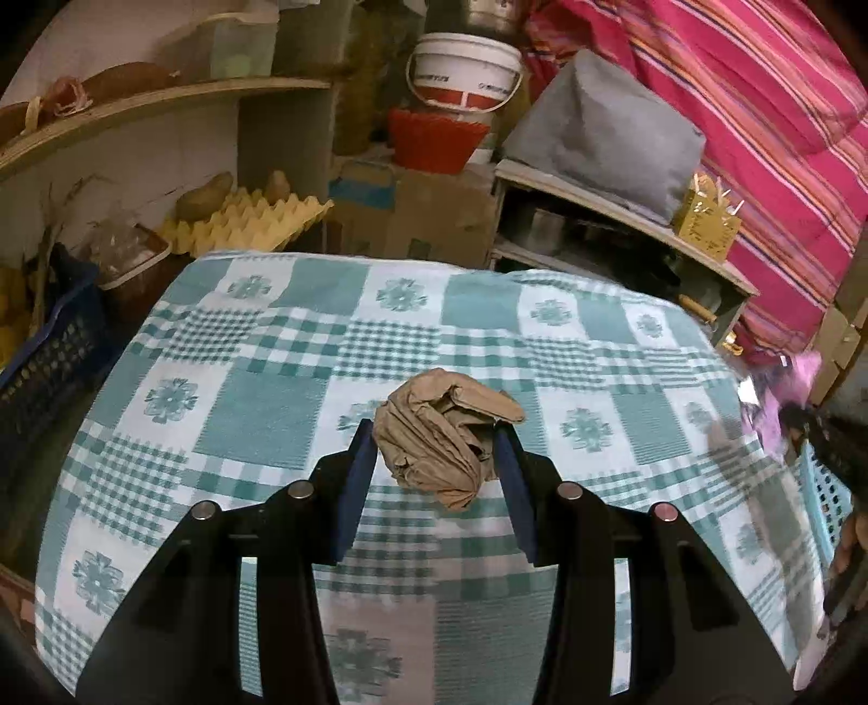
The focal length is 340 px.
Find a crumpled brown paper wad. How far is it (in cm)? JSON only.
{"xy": [442, 434], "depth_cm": 10.5}
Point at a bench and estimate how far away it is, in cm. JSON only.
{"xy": [261, 401], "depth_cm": 20.9}
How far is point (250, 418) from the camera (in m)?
0.197
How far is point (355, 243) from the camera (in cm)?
70.9
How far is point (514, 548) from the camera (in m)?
0.163
